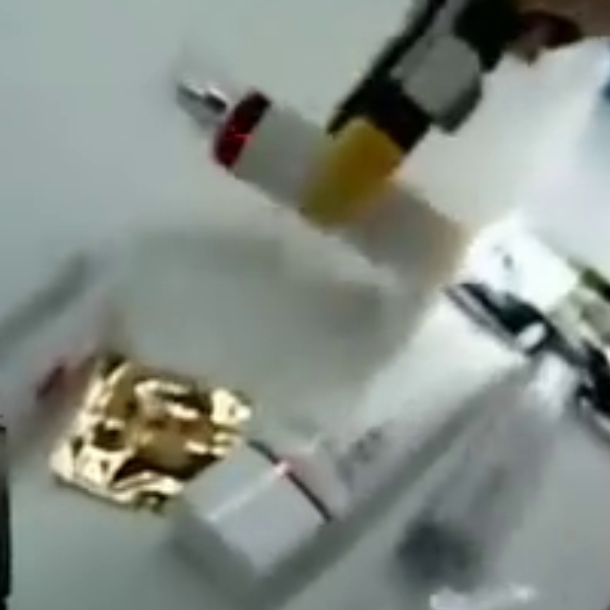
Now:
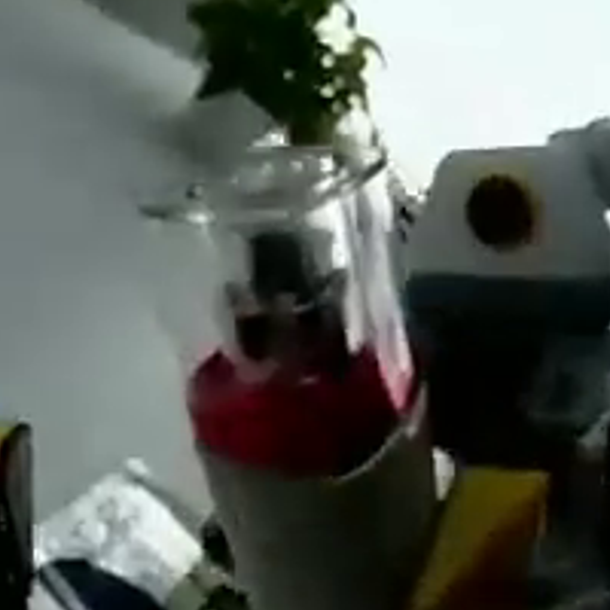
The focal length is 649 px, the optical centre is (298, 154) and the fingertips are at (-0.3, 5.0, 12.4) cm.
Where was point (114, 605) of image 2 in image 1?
[509, 312]
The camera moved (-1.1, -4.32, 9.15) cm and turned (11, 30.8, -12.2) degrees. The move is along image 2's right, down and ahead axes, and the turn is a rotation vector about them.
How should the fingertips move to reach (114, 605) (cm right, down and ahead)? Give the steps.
Match in image 1: (509, 312)
Lens distortion: too large to triangulate
Estimated depth ≈ 22.5 cm
Right of the camera ≈ -8.1 cm
Down from the camera ≈ 19.8 cm
Offset = (right, down, depth) − fingertips = (-8.1, 19.8, 22.5) − (-0.3, 5.0, 12.4) = (-7.8, 14.8, 10.1) cm
Would the fingertips close on that exact spot? no
